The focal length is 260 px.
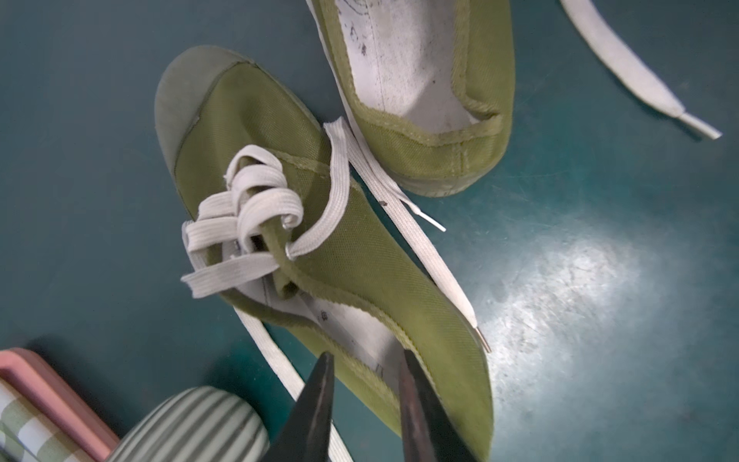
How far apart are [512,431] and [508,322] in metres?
0.070

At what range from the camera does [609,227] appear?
0.500ft

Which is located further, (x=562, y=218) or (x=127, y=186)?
(x=127, y=186)

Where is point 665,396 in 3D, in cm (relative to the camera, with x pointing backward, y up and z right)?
(-15.4, -9.6, 17.9)

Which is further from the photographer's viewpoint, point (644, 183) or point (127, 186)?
point (127, 186)

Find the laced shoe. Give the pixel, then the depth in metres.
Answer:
(260, 132), 0.141 metres

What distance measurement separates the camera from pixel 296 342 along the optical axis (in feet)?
0.631

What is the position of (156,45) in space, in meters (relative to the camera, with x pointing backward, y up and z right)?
(-0.192, 0.125, -0.156)

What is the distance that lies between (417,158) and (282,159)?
0.073 meters

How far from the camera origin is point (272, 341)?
7.64 inches

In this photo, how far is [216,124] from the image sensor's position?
14.3cm

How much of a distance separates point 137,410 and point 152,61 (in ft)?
0.899

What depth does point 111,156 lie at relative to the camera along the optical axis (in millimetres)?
208

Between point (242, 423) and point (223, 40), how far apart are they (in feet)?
0.826

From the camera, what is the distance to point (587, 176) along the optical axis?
0.153 meters

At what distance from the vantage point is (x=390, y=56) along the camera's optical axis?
0.138 m

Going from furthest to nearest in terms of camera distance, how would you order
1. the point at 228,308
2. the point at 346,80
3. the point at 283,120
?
1. the point at 228,308
2. the point at 283,120
3. the point at 346,80

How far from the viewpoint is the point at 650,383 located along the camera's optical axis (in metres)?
0.155
